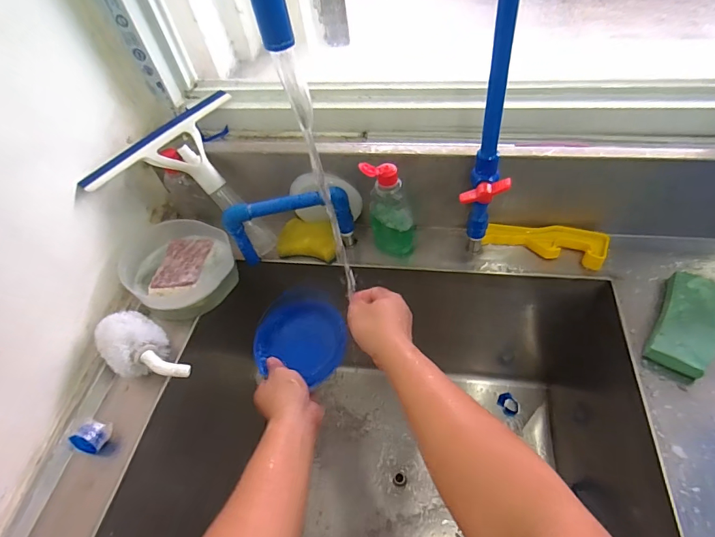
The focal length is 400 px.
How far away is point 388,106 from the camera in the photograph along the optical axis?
610 mm

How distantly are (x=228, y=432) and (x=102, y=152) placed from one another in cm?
48.2

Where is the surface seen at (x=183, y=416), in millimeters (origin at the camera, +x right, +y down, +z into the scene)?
(-269, 231, 651)

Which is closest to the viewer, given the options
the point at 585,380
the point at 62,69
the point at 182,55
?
the point at 62,69

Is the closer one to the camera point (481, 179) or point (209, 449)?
point (481, 179)

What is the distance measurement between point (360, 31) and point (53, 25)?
2.515ft

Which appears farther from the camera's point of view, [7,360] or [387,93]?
[387,93]

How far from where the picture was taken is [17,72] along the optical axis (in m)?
0.50

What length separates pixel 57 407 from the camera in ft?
1.71

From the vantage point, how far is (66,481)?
49.1cm

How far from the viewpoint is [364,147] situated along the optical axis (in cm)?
58.2

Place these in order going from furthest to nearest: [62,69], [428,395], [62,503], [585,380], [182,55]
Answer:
[585,380], [182,55], [62,69], [62,503], [428,395]

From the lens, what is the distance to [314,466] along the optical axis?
0.81 meters

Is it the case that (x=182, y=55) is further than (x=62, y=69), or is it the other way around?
(x=182, y=55)

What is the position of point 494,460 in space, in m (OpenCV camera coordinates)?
(0.103, 0.142, 0.290)

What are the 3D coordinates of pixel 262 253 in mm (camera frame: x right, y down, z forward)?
(-151, -25, 666)

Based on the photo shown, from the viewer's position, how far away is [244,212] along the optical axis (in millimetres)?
580

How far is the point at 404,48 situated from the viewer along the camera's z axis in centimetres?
102.4

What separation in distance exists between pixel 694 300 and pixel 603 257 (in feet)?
0.40

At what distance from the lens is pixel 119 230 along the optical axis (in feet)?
2.04

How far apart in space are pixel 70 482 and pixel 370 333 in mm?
387

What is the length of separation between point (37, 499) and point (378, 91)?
2.245 feet

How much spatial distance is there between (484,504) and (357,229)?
50.5 centimetres
